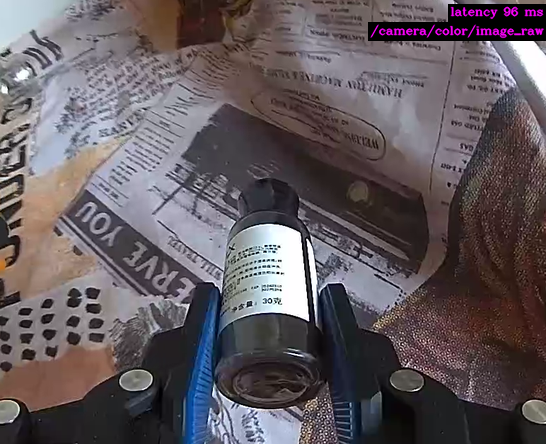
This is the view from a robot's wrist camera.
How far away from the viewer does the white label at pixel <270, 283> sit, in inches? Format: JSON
{"estimate_in": 4.1}
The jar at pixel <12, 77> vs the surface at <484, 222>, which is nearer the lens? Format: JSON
{"estimate": "surface at <484, 222>"}
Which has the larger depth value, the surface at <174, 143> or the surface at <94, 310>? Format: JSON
{"estimate": "surface at <174, 143>"}
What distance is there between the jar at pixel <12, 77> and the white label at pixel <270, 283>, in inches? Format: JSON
{"estimate_in": 15.5}
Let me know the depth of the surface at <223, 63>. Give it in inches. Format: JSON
{"estimate_in": 12.7}
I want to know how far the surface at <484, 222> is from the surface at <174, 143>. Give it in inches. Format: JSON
{"estimate_in": 8.1}
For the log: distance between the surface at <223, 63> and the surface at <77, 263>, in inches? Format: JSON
{"estimate_in": 7.4}
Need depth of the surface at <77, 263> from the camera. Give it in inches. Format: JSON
{"estimate_in": 9.9}
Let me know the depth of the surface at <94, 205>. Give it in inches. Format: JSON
{"estimate_in": 10.8}
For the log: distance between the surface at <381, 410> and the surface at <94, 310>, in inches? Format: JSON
{"estimate_in": 7.9}
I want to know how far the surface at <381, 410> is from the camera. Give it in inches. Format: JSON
{"estimate_in": 2.9}
